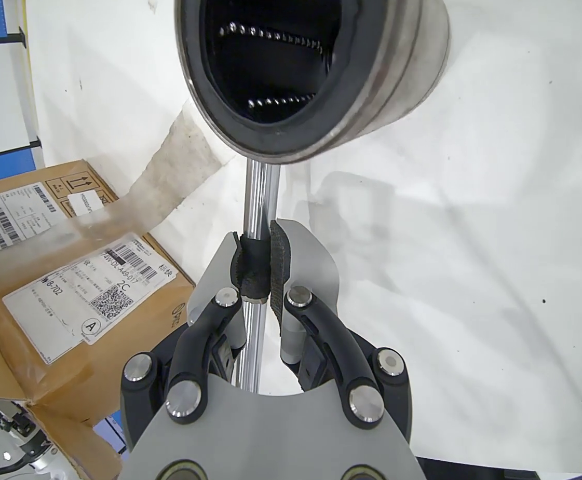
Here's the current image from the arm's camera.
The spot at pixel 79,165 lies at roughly 29.6cm from the camera.
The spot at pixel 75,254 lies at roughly 24.4cm from the camera.
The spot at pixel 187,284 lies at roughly 27.1cm from the camera.
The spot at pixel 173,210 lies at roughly 23.4cm from the camera.
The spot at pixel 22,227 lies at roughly 23.0cm from the camera.
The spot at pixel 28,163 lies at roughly 301.8cm from the camera.
